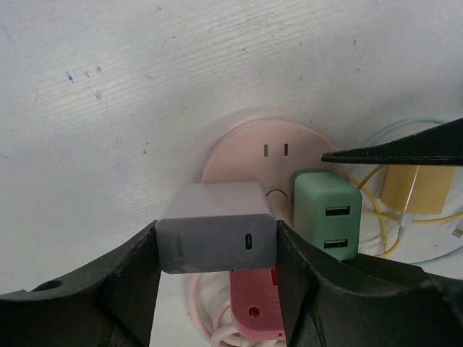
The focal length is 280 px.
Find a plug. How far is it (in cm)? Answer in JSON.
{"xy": [327, 209], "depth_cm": 13.7}
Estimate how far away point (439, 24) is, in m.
0.196
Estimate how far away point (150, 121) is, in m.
0.188
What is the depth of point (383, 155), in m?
0.127
